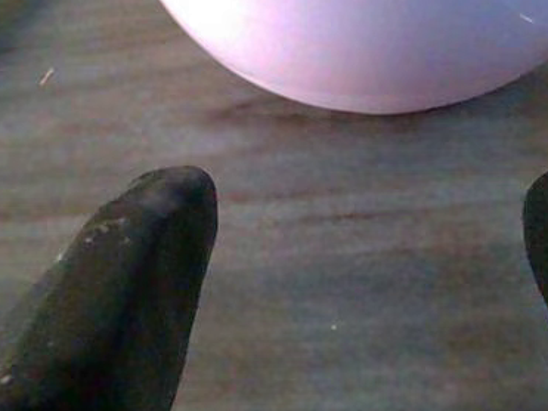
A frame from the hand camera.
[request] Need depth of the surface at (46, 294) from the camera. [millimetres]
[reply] 68 millimetres
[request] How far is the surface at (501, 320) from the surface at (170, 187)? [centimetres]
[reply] 7.3 centimetres
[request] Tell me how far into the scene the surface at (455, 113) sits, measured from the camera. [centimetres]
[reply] 16.3 centimetres
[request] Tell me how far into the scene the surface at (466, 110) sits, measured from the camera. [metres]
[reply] 0.163 metres
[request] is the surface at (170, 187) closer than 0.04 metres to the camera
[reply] no
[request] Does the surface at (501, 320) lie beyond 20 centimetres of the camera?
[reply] no
